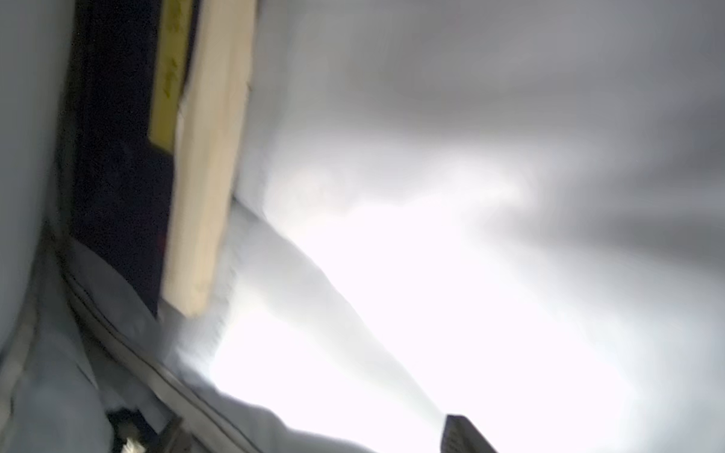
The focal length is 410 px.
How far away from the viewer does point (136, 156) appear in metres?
0.19

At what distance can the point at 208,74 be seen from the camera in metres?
0.15

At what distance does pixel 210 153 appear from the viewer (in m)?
0.17

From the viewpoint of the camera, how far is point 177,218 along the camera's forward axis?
17.7 centimetres

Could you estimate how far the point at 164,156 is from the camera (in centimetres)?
17.5

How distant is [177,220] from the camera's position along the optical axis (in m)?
0.18

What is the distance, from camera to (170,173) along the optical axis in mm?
175

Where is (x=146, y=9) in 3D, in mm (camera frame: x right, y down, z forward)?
(-97, -92, 168)

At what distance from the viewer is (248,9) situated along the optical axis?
0.15 m

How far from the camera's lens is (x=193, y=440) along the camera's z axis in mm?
195
